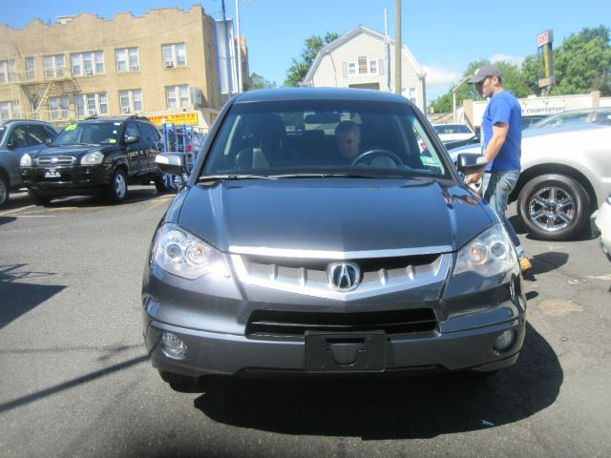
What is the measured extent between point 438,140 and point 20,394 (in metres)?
3.00

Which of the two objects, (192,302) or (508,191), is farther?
(508,191)

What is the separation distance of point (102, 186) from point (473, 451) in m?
10.1

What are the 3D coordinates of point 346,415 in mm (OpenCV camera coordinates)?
(207, 952, 2900)

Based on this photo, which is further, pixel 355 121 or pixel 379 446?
pixel 355 121

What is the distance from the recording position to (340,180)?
10.9 ft

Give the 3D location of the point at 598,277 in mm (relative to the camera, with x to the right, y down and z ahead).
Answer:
(2755, 454, 5355)

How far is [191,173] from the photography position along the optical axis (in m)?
3.61

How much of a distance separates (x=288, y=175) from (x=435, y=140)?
1114 millimetres

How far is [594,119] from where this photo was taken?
10.4 m

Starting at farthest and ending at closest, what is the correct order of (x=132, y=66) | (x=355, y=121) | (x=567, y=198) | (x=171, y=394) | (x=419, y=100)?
1. (x=419, y=100)
2. (x=132, y=66)
3. (x=567, y=198)
4. (x=355, y=121)
5. (x=171, y=394)

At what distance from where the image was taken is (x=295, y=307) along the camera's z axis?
2359 millimetres

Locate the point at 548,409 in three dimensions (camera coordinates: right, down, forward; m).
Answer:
(1.25, 0.93, 2.92)

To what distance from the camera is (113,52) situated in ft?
133

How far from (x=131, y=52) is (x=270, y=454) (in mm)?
42220

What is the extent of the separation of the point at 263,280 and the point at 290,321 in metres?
0.21

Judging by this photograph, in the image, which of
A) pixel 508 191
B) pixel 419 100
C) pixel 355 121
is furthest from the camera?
pixel 419 100

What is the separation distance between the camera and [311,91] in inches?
172

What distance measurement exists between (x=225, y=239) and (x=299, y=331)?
0.53 m

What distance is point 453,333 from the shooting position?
2434mm

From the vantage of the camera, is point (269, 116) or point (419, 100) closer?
point (269, 116)

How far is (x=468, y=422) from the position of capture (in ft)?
9.24

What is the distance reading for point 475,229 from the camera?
8.94 feet
